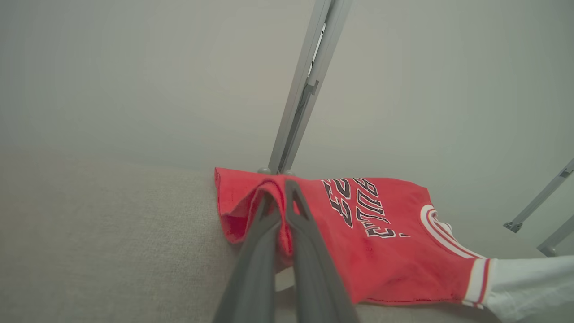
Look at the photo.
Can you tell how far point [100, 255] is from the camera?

Looks like 6.9 in.

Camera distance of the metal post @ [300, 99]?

Maybe 21.3 in.

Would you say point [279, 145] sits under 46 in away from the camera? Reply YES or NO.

YES.

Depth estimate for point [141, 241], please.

Approximately 7.8 in.

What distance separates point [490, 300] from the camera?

Its depth is about 7.5 in.

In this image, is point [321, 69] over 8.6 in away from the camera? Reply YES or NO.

YES.

